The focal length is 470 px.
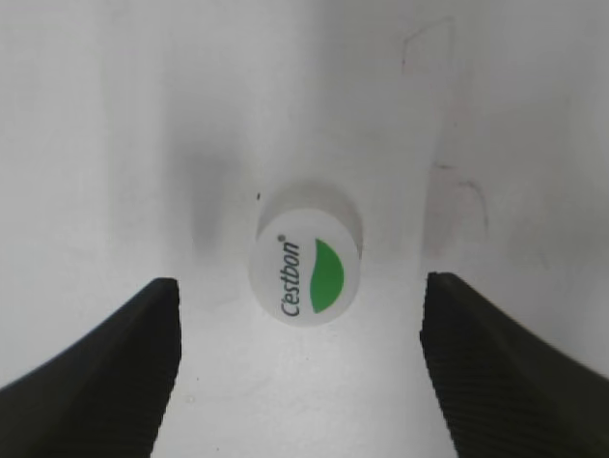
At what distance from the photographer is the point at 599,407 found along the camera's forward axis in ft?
0.22

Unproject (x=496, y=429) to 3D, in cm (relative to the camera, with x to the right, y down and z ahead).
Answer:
(3.3, 3.4, 8.3)

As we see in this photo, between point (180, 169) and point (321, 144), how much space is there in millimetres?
40

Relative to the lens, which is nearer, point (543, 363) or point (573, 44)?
point (543, 363)

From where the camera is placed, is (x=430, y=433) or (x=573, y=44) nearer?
(x=573, y=44)

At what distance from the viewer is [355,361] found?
143 millimetres

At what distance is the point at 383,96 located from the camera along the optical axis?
119 mm

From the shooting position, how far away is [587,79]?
0.11 m

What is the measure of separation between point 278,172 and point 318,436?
84 millimetres

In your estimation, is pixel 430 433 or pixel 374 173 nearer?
pixel 374 173

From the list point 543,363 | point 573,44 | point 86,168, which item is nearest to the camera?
point 543,363

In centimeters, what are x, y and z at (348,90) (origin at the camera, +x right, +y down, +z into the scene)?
(1.1, -3.5, 11.9)

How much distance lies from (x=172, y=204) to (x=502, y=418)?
97 millimetres

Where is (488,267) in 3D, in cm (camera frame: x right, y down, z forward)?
(5.0, 1.0, 12.9)

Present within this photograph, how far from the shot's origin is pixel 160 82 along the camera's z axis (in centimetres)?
12.4

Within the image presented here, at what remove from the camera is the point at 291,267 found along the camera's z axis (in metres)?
0.12

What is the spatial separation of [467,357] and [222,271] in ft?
0.24

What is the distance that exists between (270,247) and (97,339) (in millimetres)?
47

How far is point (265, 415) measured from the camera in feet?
0.50

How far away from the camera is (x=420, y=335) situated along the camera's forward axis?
0.13 m

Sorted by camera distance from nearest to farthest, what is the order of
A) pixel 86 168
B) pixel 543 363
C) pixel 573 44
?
pixel 543 363 < pixel 573 44 < pixel 86 168

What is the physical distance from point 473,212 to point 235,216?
65 millimetres

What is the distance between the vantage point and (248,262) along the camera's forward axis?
0.14 metres
